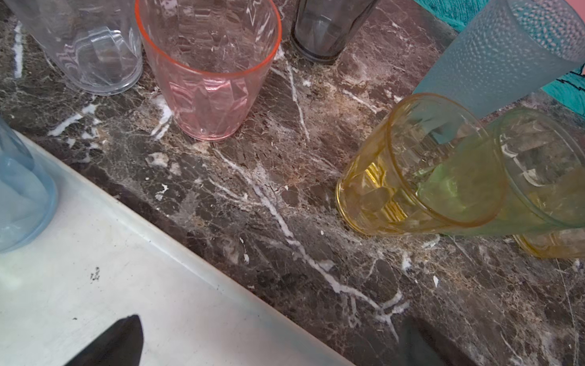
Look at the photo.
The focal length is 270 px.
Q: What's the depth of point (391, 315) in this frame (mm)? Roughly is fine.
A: 225 mm
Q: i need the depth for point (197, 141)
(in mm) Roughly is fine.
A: 220 mm
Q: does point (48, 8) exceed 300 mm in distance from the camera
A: no
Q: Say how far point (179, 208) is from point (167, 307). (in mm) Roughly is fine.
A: 64 mm
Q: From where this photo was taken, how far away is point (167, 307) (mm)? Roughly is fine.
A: 172 mm
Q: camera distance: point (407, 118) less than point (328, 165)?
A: yes
